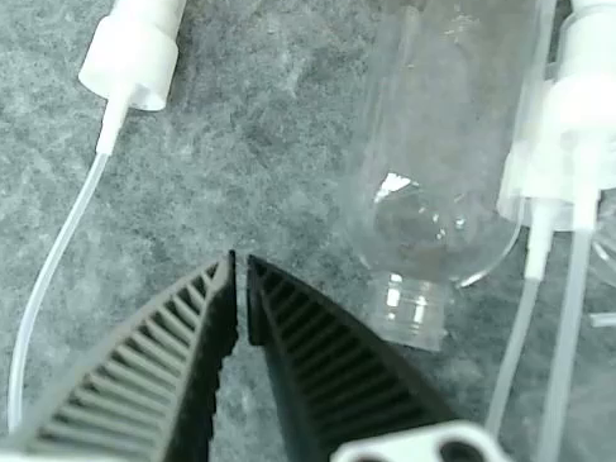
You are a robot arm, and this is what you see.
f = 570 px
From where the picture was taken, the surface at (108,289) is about 14 centimetres away.
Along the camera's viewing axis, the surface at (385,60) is 16 centimetres out.
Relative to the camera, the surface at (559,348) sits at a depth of 14 centimetres.
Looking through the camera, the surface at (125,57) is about 14 centimetres away.
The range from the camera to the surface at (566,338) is 14 centimetres.
